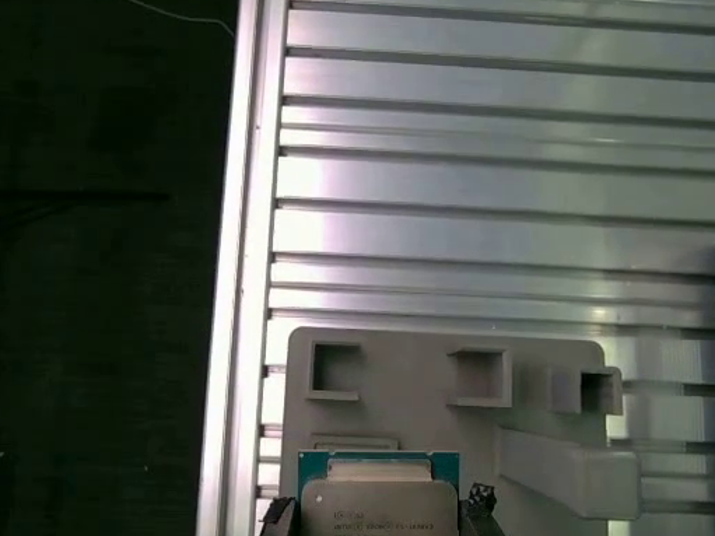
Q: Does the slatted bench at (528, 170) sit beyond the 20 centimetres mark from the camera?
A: yep
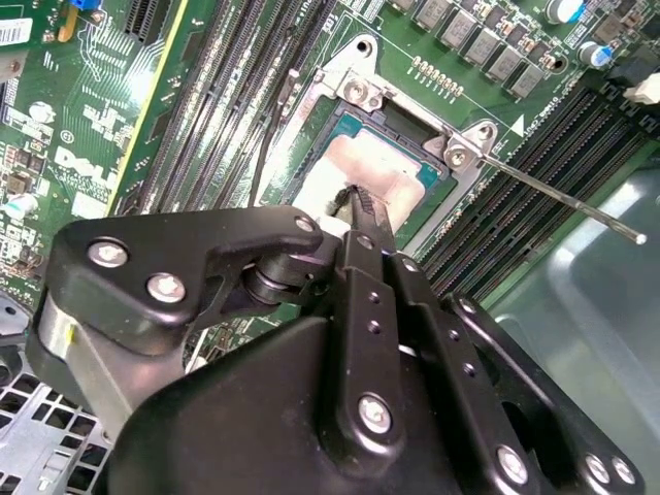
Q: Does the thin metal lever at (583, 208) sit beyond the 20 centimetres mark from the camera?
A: nope
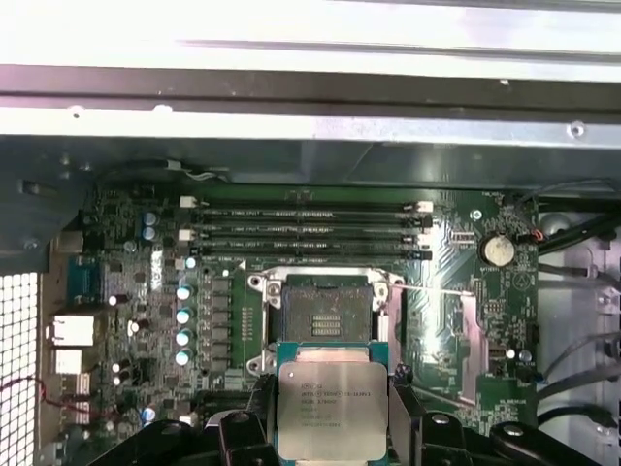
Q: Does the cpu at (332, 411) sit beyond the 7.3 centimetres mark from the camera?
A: yep
